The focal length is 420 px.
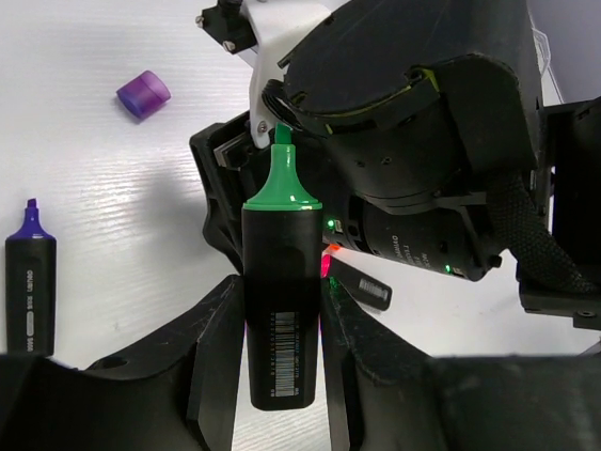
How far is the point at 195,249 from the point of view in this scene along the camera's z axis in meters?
0.31

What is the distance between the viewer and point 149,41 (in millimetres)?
342

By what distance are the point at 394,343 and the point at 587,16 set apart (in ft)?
2.56

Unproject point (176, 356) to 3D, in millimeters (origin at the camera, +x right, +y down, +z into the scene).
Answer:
(-23, 24, 77)

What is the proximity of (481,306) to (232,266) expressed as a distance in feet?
0.92

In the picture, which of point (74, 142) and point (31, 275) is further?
point (74, 142)

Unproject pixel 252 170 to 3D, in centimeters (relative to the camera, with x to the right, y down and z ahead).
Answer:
(-2.4, -2.8, 21.2)

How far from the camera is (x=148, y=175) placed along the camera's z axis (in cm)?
31.2

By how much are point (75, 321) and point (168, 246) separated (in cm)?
7.8

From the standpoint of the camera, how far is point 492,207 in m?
0.14

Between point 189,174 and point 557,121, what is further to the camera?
point 189,174

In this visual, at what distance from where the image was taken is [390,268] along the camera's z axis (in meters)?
0.40

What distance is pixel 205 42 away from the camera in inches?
14.44

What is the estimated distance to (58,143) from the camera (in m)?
0.29

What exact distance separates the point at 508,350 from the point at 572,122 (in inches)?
14.16

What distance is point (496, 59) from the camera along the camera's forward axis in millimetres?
104

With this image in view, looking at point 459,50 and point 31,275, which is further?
point 31,275

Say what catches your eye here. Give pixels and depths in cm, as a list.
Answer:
- white table [83,190]: 28.7 cm
- loose purple cap [143,95]: 31.3 cm
